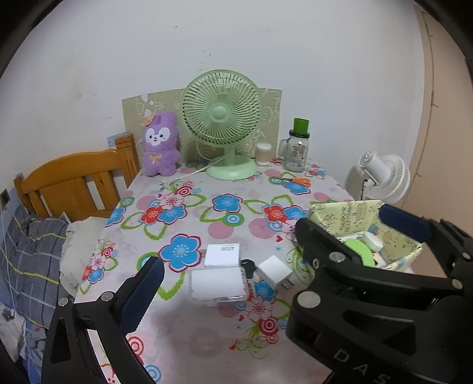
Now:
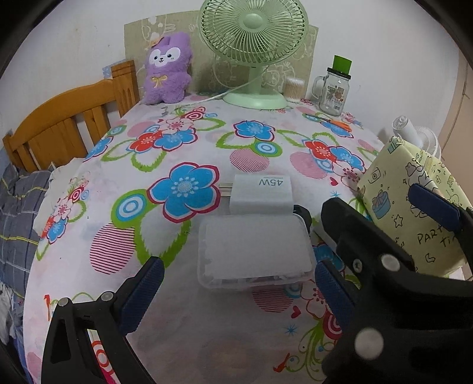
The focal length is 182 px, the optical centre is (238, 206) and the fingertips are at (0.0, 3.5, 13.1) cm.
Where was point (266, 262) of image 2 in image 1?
[221, 290]
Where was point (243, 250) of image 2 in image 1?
[210, 285]
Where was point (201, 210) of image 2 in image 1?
[191, 265]
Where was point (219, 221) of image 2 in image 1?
[199, 271]
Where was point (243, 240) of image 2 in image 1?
[210, 281]
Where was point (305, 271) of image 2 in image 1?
[243, 296]
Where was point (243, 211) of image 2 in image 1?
[212, 265]
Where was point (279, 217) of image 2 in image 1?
[230, 268]
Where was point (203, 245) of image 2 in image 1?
[191, 283]
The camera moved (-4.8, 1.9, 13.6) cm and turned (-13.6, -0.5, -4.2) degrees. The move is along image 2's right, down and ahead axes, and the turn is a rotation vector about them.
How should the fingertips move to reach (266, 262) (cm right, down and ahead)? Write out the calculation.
In image 1: (221, 290)
Lens distortion: too large to triangulate
Depth by eye ≈ 11.8 cm
Right of the camera ≈ 1.9 cm
Down from the camera ≈ 3.8 cm
Offset = (right, down, depth) - fingertips = (1.9, 3.8, 11.8) - (0.0, 3.5, 13.1) = (1.9, 0.3, -1.3) cm
Between the fingers? yes
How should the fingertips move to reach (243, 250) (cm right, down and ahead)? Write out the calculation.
In image 1: (210, 285)
Lens distortion: too large to triangulate
Depth by eye ≈ 12.3 cm
Right of the camera = (x - centre x) · depth / focal length = (243 - 238) · 12.3 / 182 = 0.3 cm
Down from the camera = (y - centre y) · depth / focal length = (250 - 206) · 12.3 / 182 = 3.0 cm
Offset = (right, down, depth) - fingertips = (0.3, 3.0, 12.3) - (0.0, 3.5, 13.1) = (0.3, -0.5, -0.8) cm
Between the fingers? yes
